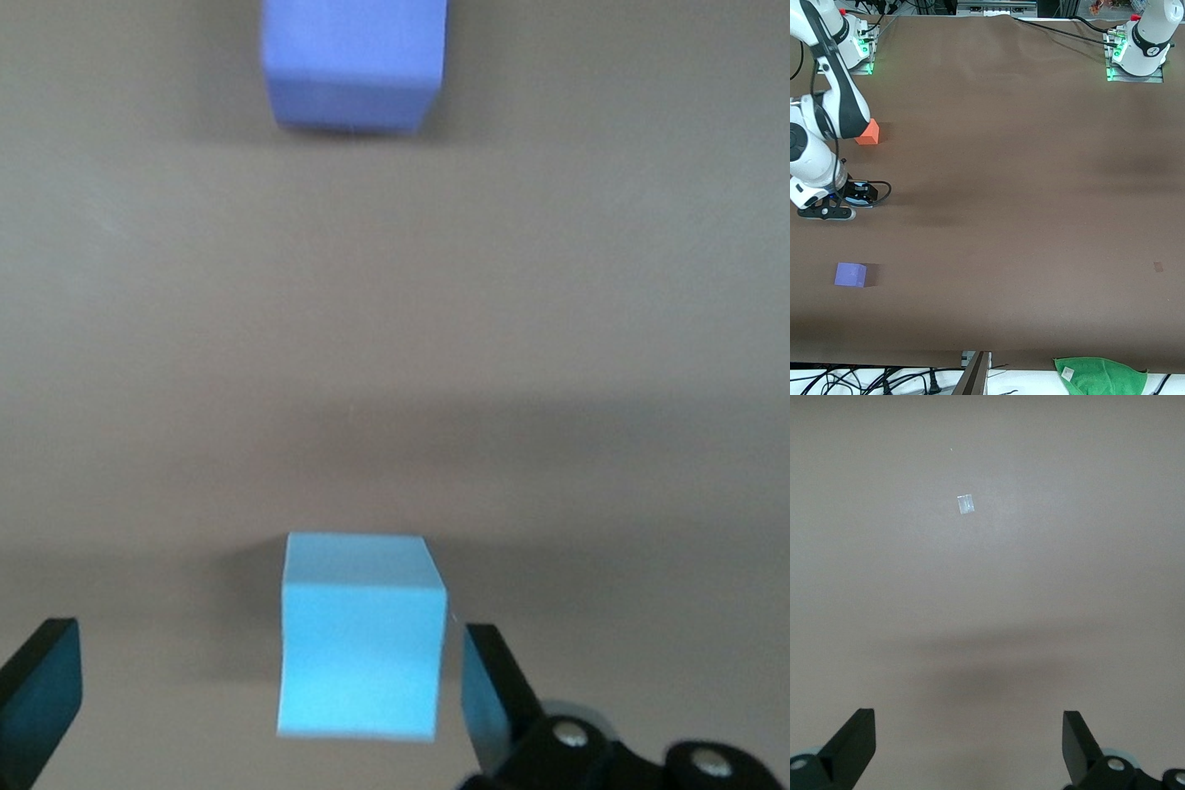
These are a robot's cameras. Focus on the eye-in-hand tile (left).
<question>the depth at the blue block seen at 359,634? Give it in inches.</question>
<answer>9.4</answer>
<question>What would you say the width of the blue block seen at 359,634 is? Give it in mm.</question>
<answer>60</answer>
